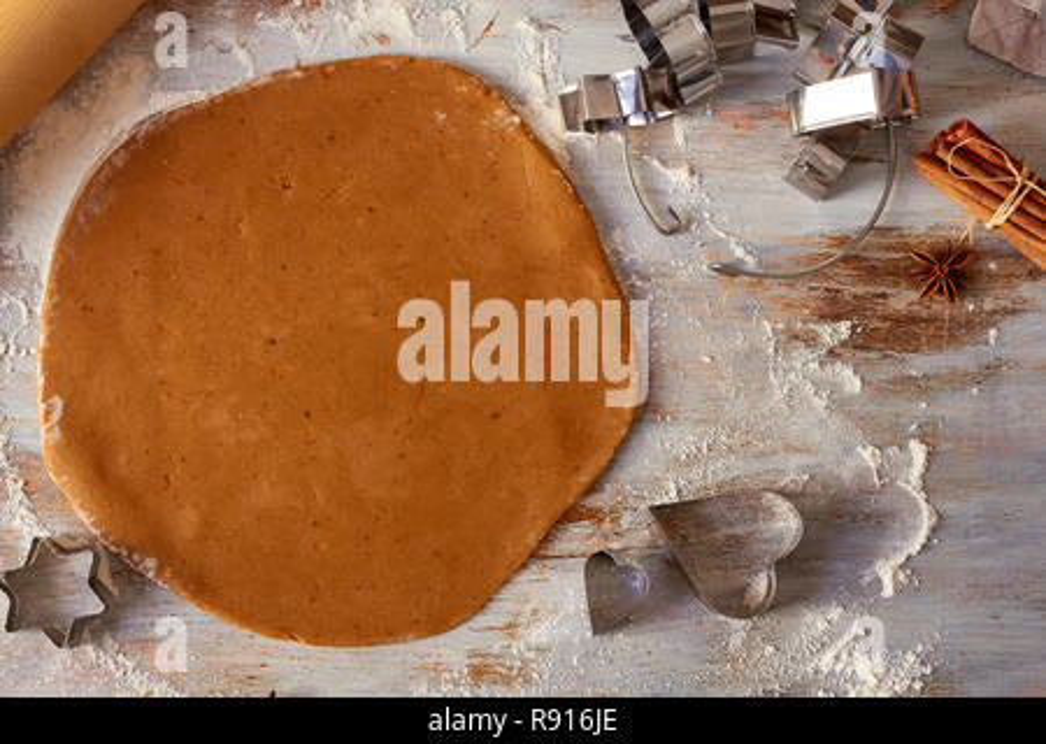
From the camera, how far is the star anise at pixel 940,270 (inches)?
20.7 inches
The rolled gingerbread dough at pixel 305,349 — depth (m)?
0.521 meters
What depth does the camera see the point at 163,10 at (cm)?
53.1 centimeters
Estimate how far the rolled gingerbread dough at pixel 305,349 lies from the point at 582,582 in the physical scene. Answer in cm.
16.3 centimeters
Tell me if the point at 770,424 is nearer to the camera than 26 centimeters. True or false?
false
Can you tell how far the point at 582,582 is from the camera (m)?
0.535 meters
